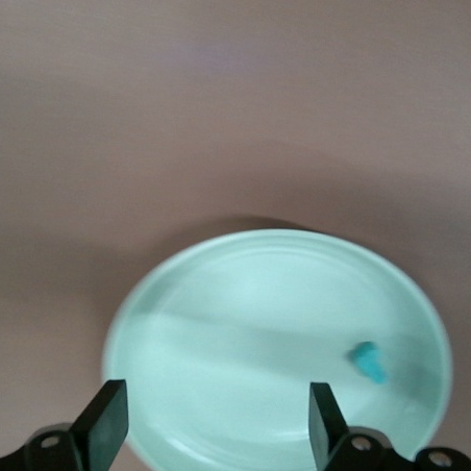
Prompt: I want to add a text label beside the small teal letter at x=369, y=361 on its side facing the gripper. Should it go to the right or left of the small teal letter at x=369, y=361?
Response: left

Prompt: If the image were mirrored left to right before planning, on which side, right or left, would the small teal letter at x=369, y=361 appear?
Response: left

